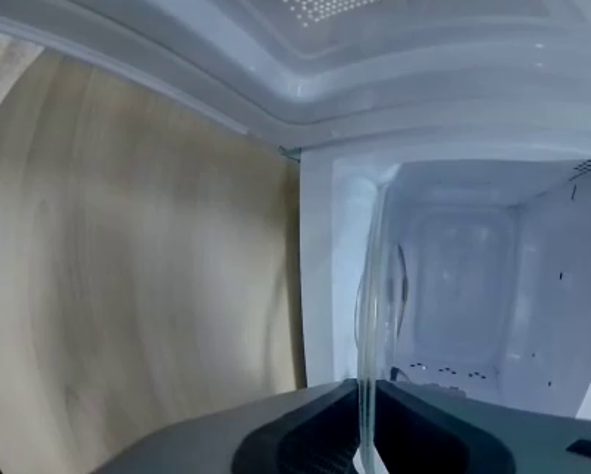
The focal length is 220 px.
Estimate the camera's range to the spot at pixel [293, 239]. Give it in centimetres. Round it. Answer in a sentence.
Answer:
Relative to the camera, the spot at pixel [293, 239] sits at a depth of 18 cm.
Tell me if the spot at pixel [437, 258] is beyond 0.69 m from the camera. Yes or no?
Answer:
No.
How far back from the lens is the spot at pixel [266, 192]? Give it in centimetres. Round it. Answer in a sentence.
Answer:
From where the picture was taken, the spot at pixel [266, 192] is about 17 cm away.
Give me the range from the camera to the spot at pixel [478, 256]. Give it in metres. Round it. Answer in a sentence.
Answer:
Looking through the camera, the spot at pixel [478, 256] is about 0.26 m away.
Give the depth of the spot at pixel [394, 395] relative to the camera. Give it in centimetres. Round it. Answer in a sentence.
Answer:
From where the picture was taken, the spot at pixel [394, 395] is about 7 cm away.
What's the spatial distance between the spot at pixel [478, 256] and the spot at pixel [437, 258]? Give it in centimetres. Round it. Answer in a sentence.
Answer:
The actual distance between the spot at pixel [478, 256] and the spot at pixel [437, 258] is close to 7 cm.
